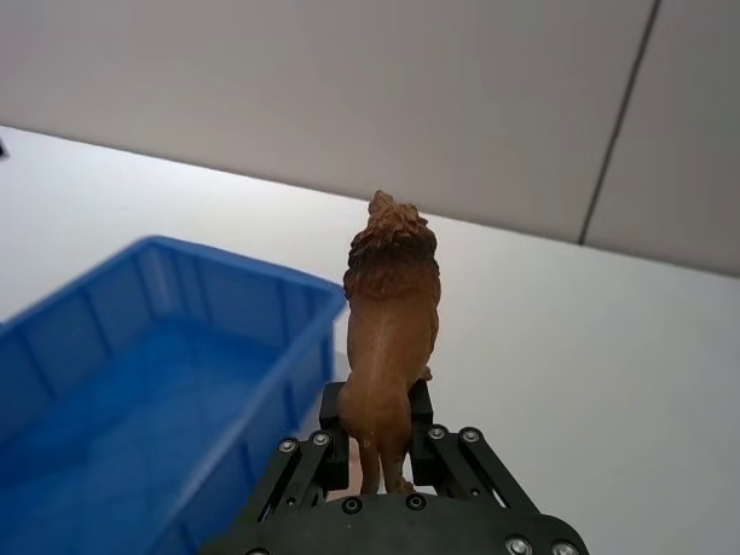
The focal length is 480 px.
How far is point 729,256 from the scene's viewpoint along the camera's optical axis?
46.9 cm

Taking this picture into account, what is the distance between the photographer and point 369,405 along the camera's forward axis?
0.149 m

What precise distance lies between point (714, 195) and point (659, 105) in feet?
0.332

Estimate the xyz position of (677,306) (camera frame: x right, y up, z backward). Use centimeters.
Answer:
(27.9, -2.6, -43.3)

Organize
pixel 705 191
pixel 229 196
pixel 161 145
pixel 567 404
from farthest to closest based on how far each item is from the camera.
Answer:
pixel 161 145, pixel 229 196, pixel 705 191, pixel 567 404

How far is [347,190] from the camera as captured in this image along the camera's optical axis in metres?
0.600

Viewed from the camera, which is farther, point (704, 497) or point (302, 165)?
point (302, 165)

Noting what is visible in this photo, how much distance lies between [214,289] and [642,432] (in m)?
0.320

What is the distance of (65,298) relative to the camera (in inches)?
12.14

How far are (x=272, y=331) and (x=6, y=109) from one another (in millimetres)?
733

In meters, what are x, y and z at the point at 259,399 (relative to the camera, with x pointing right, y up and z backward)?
(-0.057, -0.063, -0.244)

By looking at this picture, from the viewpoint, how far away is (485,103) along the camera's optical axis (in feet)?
1.585

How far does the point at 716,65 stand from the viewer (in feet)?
1.300

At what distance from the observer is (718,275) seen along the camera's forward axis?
481mm

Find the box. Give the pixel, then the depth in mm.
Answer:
(160, 382), 337 mm

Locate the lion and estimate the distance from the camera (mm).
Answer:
(388, 323), 159 mm

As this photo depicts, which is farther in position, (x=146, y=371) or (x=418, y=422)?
(x=146, y=371)

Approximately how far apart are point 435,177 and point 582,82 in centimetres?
17.4

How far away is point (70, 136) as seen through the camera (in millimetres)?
740
